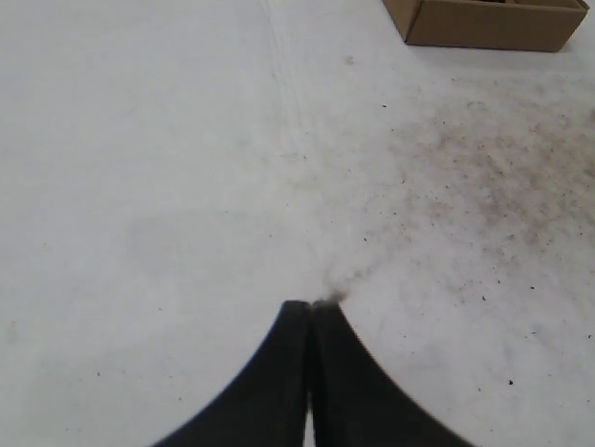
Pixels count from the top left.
**Question:** Would you say the spot at pixel (x=549, y=111) is behind the spot at pixel (x=253, y=301), depth-wise, from the camera's view?
**Answer:** Yes

**Question:** Work out how far the spot at pixel (x=265, y=343) is from the camera's viewpoint.
**Answer:** Approximately 9.4 centimetres.

**Question:** i need the depth for the spot at pixel (x=218, y=217)
**Answer:** About 24.6 centimetres.

**Question:** depth check: the spot at pixel (x=326, y=345) beyond the spot at pixel (x=123, y=63)?
**Answer:** No

**Question:** Determine whether the spot at pixel (x=193, y=83) is located at a distance greater than 40 centimetres from the camera.
**Answer:** No

